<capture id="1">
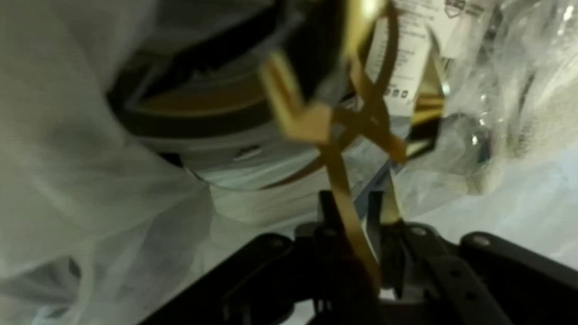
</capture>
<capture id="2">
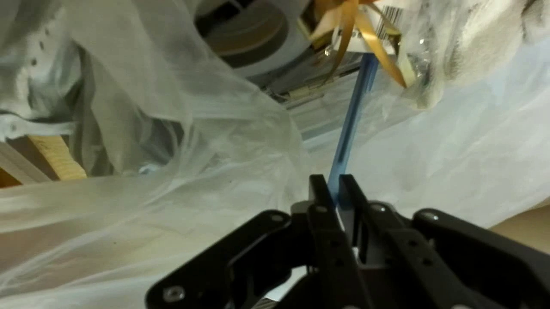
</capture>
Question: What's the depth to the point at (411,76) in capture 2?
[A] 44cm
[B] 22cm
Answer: B

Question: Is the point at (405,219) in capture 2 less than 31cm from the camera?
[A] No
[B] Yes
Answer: B

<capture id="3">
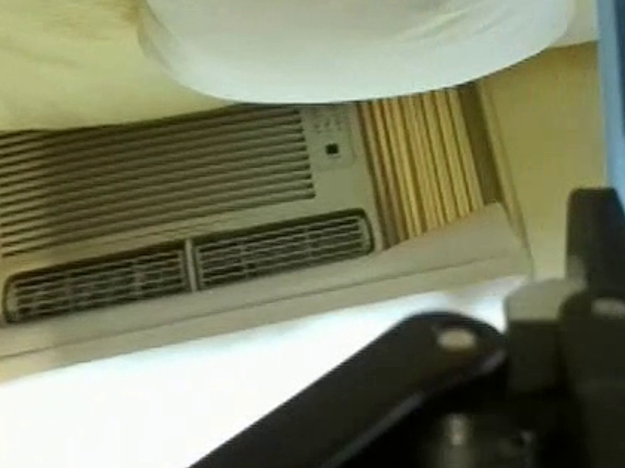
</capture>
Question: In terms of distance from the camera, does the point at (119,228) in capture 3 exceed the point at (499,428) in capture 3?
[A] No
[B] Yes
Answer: B

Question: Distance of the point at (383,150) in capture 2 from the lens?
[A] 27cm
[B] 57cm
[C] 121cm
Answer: A

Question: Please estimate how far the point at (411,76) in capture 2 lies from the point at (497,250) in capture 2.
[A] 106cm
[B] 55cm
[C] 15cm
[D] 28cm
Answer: C

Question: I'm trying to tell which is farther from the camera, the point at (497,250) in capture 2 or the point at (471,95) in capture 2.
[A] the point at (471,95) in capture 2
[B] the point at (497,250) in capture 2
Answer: A

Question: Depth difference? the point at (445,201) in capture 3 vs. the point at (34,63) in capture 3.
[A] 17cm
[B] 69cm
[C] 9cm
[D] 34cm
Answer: D

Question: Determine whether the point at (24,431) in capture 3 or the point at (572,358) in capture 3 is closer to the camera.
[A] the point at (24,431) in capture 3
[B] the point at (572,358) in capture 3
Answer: B

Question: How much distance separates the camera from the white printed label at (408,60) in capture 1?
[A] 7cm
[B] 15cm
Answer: B

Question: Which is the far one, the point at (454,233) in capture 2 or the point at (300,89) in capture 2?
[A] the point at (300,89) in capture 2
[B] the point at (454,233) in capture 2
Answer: A

